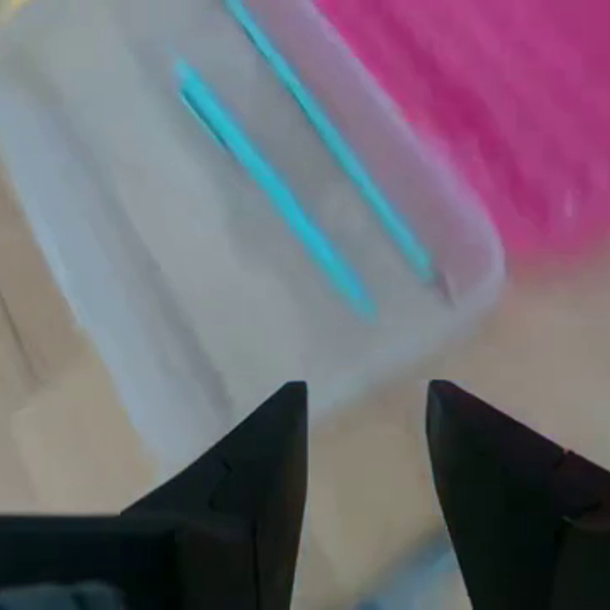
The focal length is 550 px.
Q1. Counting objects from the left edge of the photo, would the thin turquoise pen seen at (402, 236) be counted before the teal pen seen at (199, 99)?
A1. no

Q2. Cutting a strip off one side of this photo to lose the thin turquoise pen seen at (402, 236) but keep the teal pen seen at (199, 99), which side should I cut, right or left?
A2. right

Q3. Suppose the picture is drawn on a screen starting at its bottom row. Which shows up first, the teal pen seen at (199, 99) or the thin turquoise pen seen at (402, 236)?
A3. the thin turquoise pen

